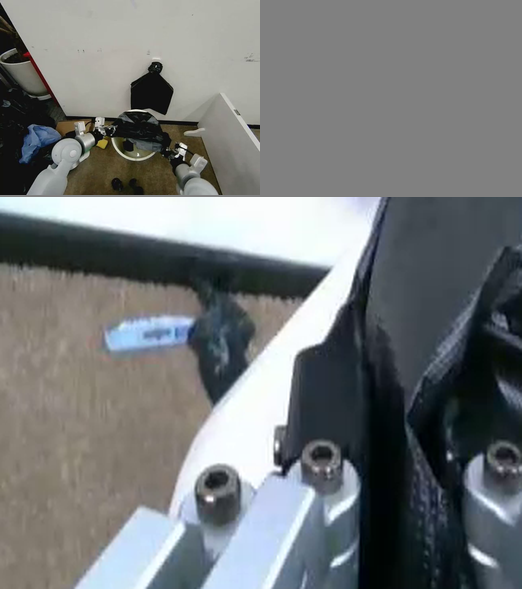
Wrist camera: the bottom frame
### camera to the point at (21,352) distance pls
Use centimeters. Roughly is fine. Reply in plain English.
The estimated depth of the point at (21,352) from the camera is 51 cm.

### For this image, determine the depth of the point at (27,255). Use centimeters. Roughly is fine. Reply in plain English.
Along the camera's viewing axis, the point at (27,255) is 53 cm out.

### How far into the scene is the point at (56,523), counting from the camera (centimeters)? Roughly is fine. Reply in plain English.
Seen from the camera, the point at (56,523) lies at a depth of 48 cm.

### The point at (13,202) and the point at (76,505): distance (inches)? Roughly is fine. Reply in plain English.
The straight-line distance between the point at (13,202) and the point at (76,505) is 8 in.

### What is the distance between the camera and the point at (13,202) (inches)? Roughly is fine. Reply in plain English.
The z-distance from the camera to the point at (13,202) is 19 in.

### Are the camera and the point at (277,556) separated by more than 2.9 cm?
Yes

